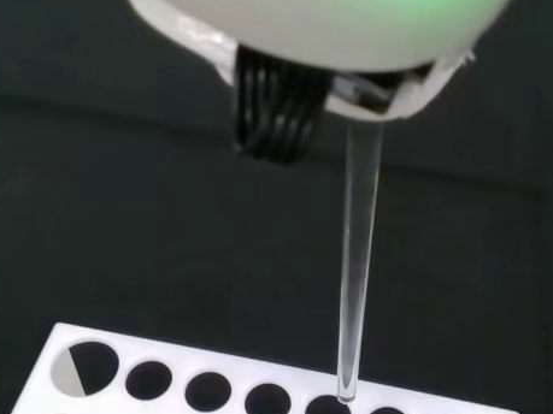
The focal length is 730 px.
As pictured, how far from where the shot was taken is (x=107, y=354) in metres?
0.366

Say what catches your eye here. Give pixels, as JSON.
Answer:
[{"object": "rod", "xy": [354, 268]}]

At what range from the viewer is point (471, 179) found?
56.0cm

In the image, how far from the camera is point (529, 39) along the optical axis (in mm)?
681

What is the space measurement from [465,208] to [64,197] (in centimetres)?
29.2

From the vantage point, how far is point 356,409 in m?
0.337

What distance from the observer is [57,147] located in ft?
1.888

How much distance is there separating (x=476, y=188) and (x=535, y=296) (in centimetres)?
10.2

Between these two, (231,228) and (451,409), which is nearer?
(451,409)

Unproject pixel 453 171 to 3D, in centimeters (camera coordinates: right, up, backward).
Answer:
(13.7, 2.8, -56.5)

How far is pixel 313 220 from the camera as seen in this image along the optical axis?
1.739 ft

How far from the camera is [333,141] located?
586 millimetres

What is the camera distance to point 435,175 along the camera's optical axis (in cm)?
56.2

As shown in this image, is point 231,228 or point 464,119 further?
point 464,119

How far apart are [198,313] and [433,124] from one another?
10.13 inches

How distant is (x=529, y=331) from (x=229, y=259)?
20.4cm

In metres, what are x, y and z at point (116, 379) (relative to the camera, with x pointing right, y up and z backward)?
(-0.074, -0.081, -0.347)

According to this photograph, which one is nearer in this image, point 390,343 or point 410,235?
point 390,343
